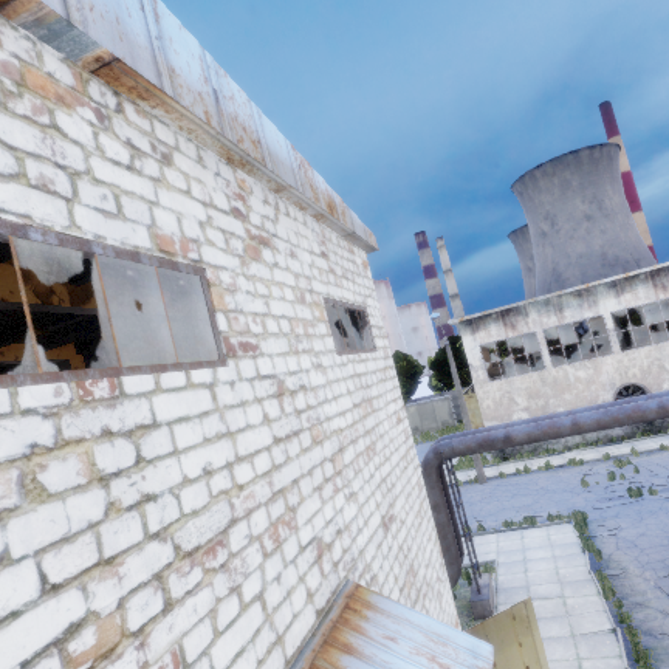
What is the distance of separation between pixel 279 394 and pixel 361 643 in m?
2.91

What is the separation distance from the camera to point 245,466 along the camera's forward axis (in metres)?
4.88

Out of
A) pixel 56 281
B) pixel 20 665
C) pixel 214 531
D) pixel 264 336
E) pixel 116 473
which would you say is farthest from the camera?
pixel 56 281

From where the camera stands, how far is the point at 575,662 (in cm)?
1146

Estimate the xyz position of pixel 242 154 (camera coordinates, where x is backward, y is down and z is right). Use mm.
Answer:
(-6307, -2227, -1137)

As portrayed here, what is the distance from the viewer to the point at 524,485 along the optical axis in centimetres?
2636

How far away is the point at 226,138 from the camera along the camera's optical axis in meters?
5.87

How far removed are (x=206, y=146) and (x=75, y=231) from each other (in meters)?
2.71

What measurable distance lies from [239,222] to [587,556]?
16.6 meters

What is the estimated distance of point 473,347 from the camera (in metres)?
33.3

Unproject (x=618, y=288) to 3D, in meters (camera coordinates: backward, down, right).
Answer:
(-30.58, -2.81, 17.75)

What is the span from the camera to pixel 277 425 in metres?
5.76

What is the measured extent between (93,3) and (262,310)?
328 centimetres

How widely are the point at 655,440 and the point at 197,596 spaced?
32.2 metres

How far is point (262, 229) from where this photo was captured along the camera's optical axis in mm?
6885

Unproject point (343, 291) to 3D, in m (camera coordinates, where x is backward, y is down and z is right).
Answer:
(-9.82, -0.82, 0.18)

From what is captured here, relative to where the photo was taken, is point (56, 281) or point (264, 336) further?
point (56, 281)

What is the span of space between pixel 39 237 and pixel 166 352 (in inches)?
446

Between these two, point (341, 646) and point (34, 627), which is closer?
point (34, 627)

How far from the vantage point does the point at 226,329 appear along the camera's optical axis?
17.3ft

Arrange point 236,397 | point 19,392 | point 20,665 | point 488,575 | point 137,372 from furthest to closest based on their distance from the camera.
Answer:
point 488,575 → point 236,397 → point 137,372 → point 19,392 → point 20,665

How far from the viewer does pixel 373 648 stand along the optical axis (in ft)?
17.1

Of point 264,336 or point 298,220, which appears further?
point 298,220
